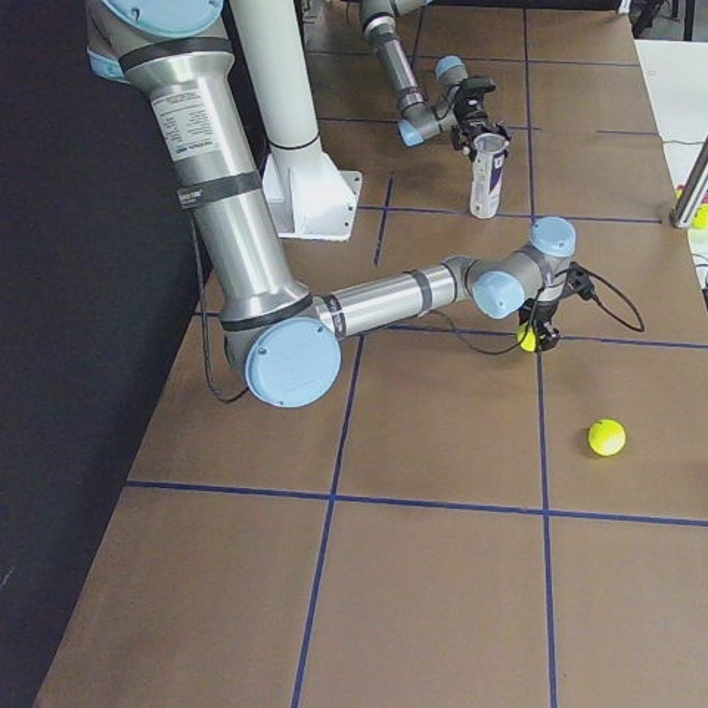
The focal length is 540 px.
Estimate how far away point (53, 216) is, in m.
0.893
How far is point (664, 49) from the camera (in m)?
2.179
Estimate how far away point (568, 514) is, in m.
1.004
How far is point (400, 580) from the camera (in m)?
0.937
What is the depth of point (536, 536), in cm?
98.0
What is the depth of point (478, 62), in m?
1.920
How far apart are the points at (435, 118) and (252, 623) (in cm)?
125.8
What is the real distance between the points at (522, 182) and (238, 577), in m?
1.214
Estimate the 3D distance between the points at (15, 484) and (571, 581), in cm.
93.1
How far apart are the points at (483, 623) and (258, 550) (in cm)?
40.8
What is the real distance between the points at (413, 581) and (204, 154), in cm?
73.4
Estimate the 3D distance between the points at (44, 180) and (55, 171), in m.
0.029
